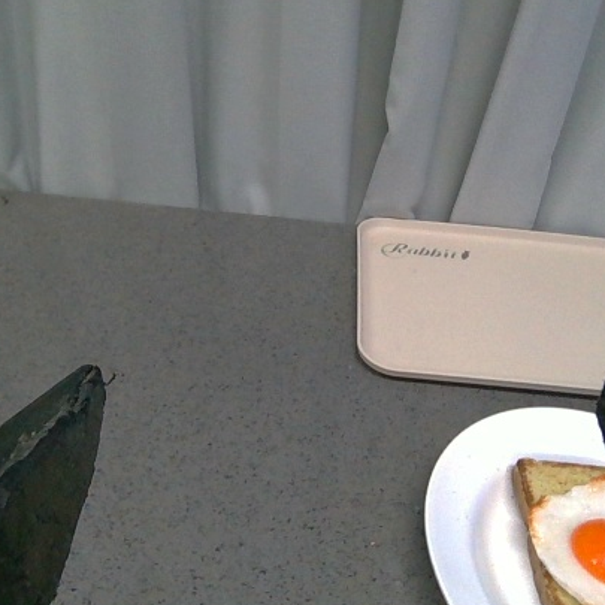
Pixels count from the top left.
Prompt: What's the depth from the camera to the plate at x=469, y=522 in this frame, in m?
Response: about 0.373 meters

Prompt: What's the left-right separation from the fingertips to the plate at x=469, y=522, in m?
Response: 0.103 meters to the right

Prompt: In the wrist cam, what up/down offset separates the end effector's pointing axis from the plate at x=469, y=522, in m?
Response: 0.253 meters down

